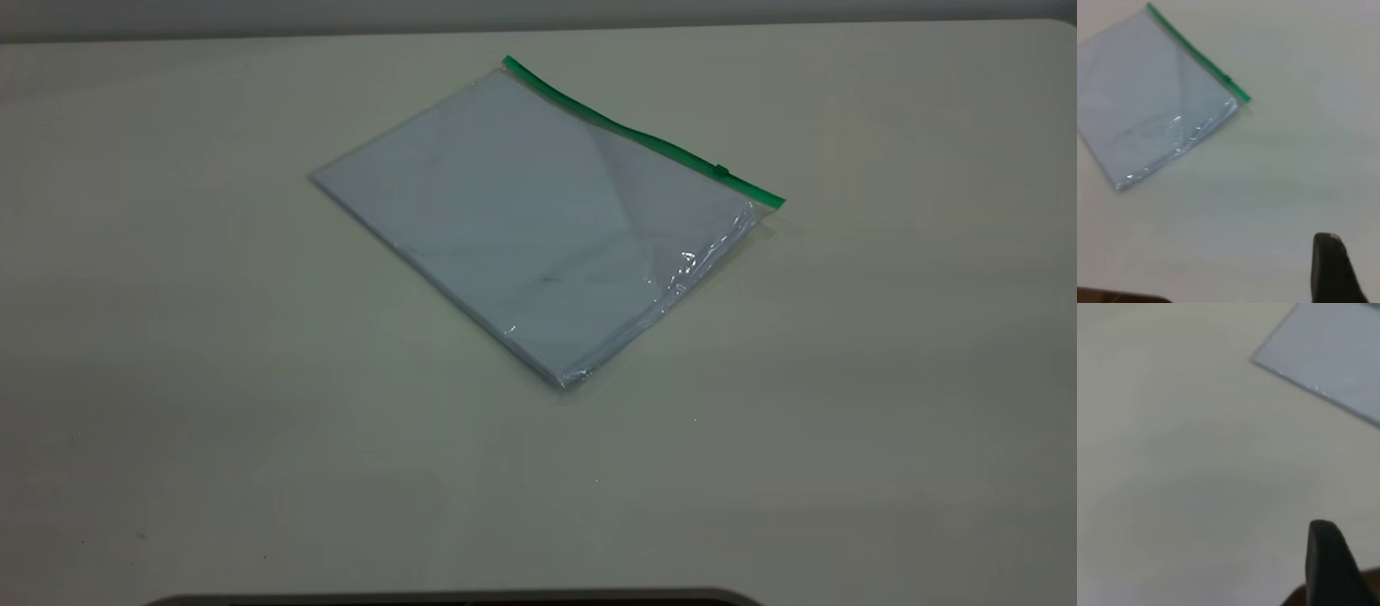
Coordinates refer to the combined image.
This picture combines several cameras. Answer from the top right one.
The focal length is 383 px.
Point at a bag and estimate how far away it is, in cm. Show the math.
Position in the image: (1138, 95)
Opposite edges: (1078, 130), (1200, 52)
Apparent span = sqrt((1200 - 1078)**2 + (130 - 52)**2) = 145 px
Real span ~ 23.2 cm
Distance from the camera = focal length * real span / apparent span = 383 * 23.2 / 145 = 61.3 cm
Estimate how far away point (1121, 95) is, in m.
0.623
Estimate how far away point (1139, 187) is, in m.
0.537
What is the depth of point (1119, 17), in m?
0.716
